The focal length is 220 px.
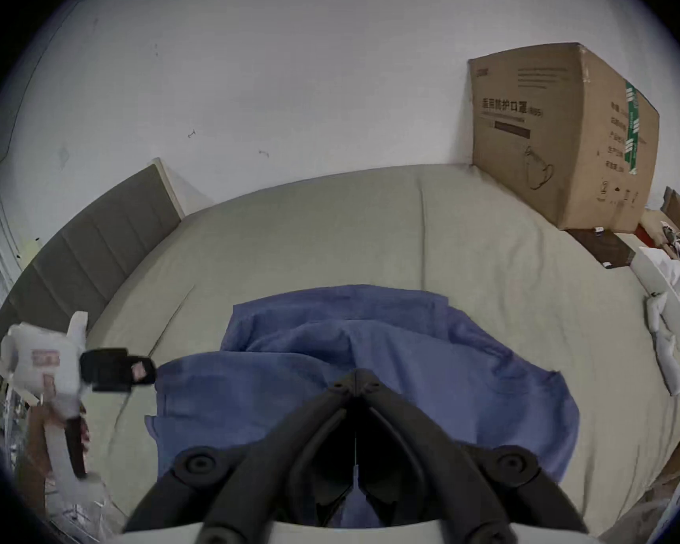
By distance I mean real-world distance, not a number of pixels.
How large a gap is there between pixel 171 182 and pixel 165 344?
3.415 feet

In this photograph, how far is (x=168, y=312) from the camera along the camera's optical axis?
0.41m

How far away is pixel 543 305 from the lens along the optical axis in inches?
9.73

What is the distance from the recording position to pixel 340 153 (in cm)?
87.5

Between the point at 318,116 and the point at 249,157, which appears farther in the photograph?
the point at 249,157

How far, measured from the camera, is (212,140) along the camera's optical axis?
2.695ft

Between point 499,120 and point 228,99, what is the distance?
3.497ft

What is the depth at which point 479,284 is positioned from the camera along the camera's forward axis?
307 mm

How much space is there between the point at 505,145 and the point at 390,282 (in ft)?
2.26

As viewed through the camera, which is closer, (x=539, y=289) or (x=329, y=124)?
(x=539, y=289)

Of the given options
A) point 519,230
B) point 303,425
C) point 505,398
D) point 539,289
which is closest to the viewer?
point 303,425

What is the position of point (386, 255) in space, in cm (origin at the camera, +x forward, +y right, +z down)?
(40.3, 8.5, -2.9)

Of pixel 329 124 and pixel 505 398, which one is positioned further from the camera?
pixel 329 124

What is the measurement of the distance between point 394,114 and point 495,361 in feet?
3.05

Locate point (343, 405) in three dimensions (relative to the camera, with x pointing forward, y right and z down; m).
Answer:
(0.077, 0.001, 0.052)

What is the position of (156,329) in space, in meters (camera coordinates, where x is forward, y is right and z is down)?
(0.373, -0.399, 0.119)

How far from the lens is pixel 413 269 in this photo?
0.36 meters

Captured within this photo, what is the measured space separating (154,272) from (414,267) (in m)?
0.78

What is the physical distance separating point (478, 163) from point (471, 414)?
38.65 inches

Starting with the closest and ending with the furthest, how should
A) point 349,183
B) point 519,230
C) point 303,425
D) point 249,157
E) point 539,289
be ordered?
1. point 303,425
2. point 539,289
3. point 519,230
4. point 349,183
5. point 249,157

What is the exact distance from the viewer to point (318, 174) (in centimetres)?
94.0

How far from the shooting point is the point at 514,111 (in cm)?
43.6

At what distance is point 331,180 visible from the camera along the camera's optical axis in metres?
0.84
